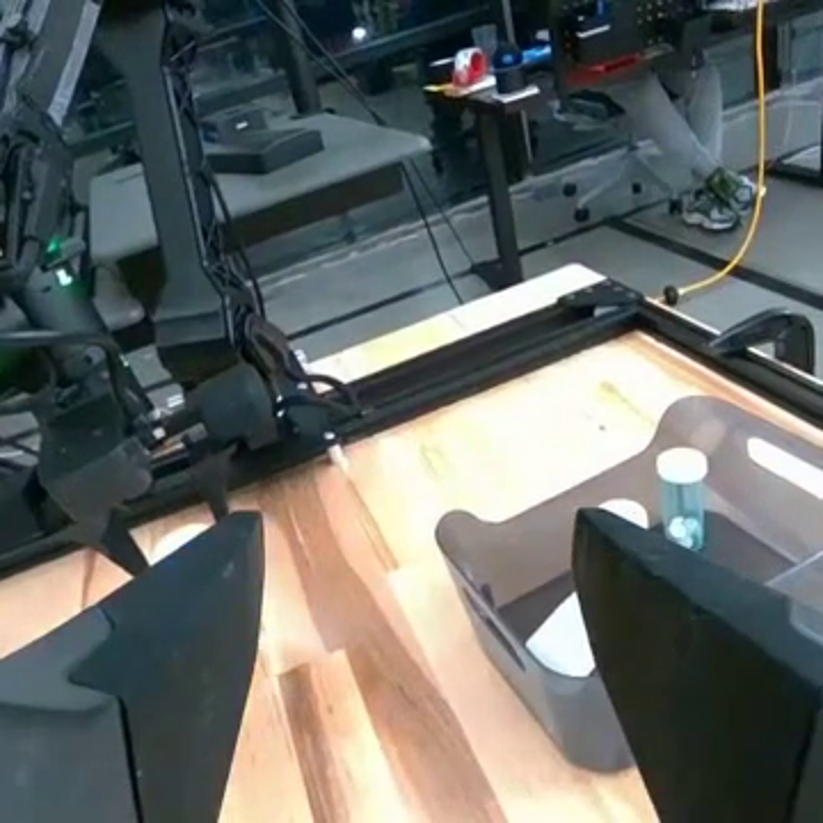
[request] Sideways direction to move the gripper toward the gray bin at [792, 538]?
A. right B. left
[reply] A
[request] if the gripper stays where it is, does the white cap at [680, 460] have to go left to line up with it?
A. Yes B. No
[reply] A
